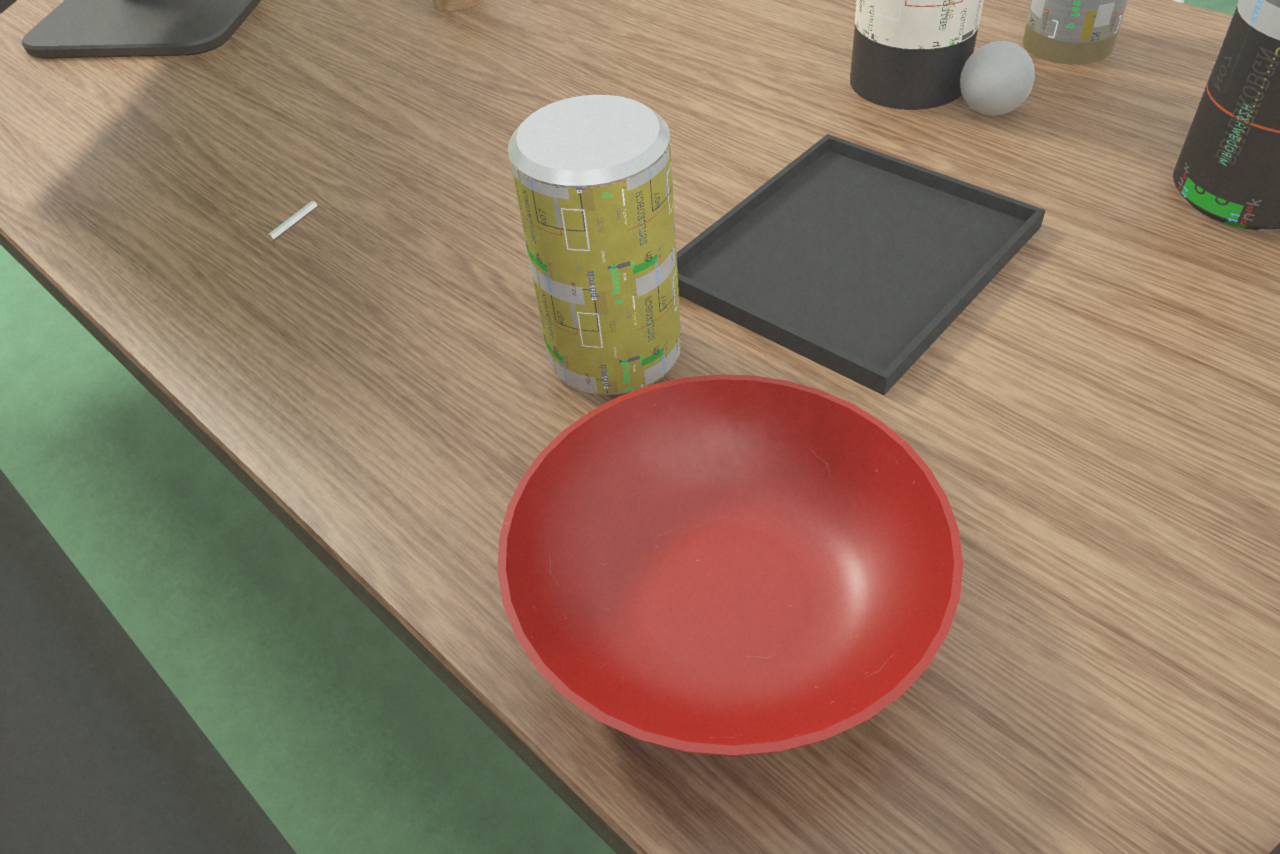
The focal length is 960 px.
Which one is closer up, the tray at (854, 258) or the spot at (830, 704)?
The spot at (830, 704)
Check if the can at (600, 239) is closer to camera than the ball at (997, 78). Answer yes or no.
Yes
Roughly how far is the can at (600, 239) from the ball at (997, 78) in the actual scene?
32.0 cm
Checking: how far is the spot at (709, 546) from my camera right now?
39.0 cm
